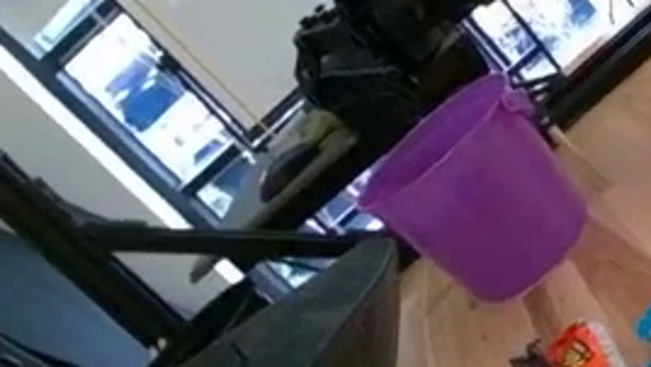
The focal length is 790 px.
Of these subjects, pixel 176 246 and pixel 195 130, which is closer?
pixel 176 246

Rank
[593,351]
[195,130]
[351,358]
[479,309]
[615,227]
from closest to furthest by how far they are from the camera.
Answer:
[351,358] < [593,351] < [615,227] < [479,309] < [195,130]

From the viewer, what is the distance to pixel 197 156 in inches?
149.36

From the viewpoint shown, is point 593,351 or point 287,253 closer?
point 593,351

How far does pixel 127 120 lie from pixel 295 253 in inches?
120.40

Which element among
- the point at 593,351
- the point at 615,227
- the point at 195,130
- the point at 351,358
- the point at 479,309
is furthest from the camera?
the point at 195,130

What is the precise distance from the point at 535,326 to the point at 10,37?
361.4 cm

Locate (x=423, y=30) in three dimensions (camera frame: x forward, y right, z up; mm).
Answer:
(657, 84, 129)

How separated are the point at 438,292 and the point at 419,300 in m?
0.030

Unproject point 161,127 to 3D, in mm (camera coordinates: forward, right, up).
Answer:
(3775, -713, 258)

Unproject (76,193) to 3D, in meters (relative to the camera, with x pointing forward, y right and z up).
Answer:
(3.724, -1.050, -0.035)

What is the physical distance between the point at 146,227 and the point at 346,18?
0.316 m

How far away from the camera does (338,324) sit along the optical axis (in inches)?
3.11

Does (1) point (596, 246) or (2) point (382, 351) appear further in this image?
(1) point (596, 246)

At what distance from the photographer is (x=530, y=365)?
17.30 inches

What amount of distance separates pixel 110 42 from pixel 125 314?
3.035 m

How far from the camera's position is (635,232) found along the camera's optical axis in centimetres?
49.2

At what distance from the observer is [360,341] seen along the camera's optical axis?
0.084 meters

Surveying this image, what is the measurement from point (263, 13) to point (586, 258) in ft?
10.062

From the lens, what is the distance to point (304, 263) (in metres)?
0.902

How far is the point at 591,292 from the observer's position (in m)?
0.480

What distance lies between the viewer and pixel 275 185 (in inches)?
53.44

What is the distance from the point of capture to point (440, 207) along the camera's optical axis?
0.536m
